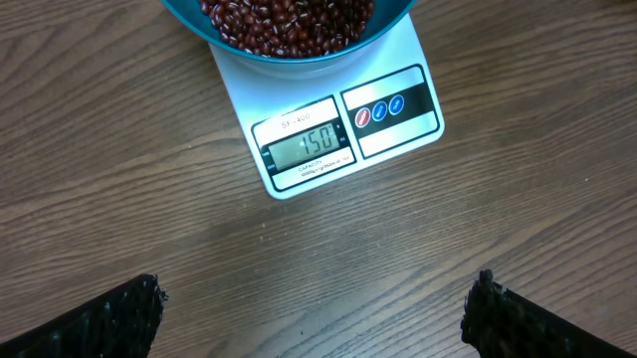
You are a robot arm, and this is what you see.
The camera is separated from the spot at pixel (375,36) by 16.7cm.
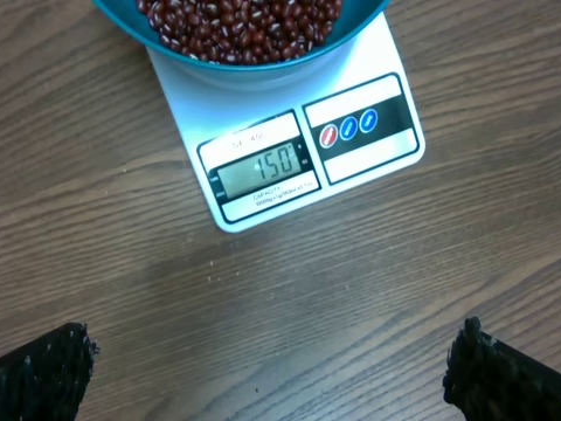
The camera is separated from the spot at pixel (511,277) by 28.2cm.
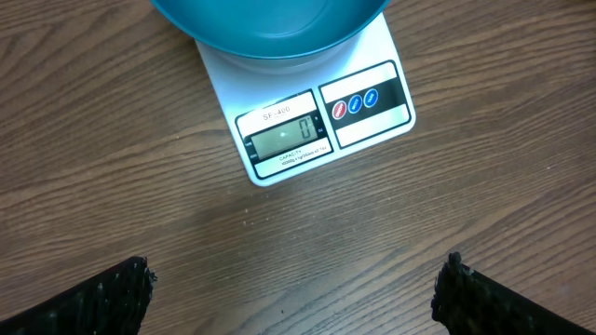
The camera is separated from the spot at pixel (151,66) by 25.9cm.
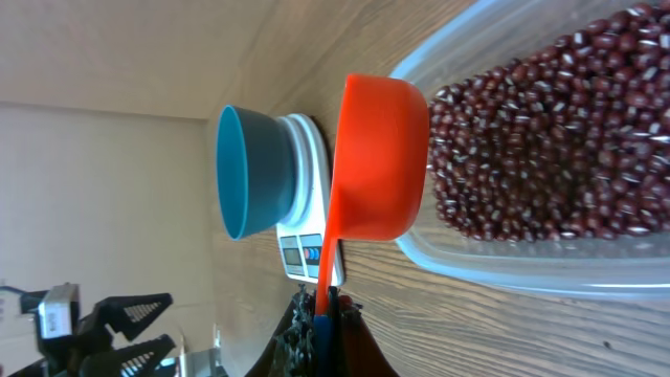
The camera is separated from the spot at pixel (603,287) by 10.8cm.
